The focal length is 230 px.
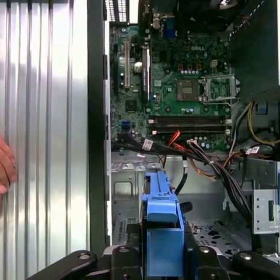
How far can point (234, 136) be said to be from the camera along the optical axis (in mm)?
447

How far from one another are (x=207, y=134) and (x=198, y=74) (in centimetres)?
11.8

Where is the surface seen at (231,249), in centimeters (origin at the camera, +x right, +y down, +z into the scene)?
(14.2, 17.1, 35.3)

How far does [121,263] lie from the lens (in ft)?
0.317

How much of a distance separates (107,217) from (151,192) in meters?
0.152

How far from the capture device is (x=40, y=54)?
1.498 feet

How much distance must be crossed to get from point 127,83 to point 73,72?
0.370 feet

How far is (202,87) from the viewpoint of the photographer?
451mm

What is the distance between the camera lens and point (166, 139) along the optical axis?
440mm

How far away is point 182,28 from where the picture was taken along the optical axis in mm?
423

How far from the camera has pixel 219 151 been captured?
1.493ft

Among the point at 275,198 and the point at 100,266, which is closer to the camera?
the point at 100,266

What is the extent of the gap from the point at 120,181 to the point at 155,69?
0.228 m

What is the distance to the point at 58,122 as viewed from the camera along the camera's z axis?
45.4 cm

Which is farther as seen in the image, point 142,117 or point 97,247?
point 142,117

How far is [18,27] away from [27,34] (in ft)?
0.070

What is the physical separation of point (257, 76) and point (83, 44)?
1.078ft

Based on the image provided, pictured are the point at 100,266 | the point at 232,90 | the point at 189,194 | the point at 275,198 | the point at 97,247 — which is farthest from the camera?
the point at 189,194

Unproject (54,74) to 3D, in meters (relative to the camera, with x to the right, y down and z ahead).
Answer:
(-0.168, -0.128, 0.456)

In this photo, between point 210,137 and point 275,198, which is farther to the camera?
point 210,137

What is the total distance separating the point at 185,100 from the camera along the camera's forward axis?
0.448 metres

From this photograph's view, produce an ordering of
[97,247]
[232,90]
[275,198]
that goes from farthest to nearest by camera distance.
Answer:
[232,90]
[275,198]
[97,247]

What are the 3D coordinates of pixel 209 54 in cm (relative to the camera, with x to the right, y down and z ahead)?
(13.6, -16.8, 45.2)
